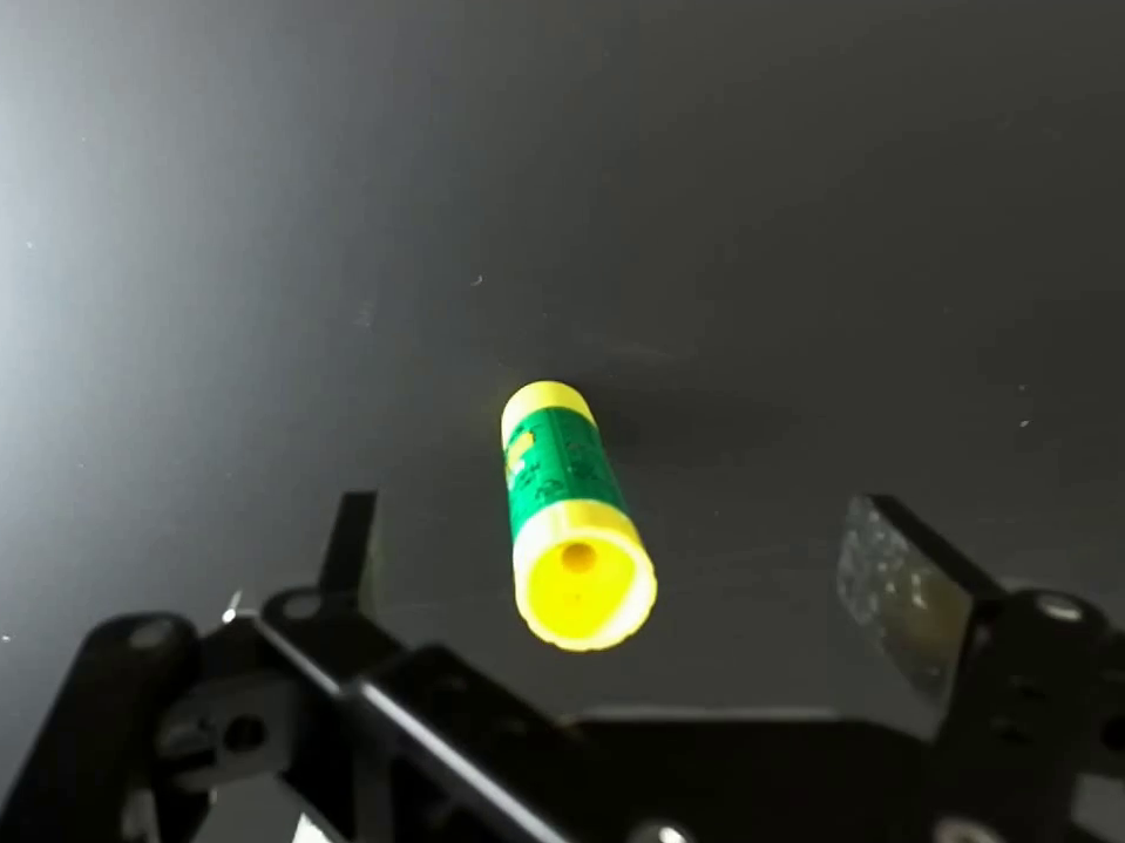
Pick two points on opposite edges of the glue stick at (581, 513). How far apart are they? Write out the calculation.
Actual size ≈ 3.0 cm
Edges: (511, 520), (625, 510)
Apparent size = √((625 - 511)² + (520 - 510)²) = 114 px
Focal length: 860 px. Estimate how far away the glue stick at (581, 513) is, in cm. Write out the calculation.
Distance = focal length × actual size / apparent size = 860 × 3.0 / 114 = 22.6 cm
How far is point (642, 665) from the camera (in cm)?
33.3
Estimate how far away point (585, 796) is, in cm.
7.4
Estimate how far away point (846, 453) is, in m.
0.301
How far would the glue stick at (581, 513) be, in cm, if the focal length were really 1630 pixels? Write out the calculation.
Distance = focal length × actual size / apparent size = 1630 × 3.0 / 114 = 42.9 cm
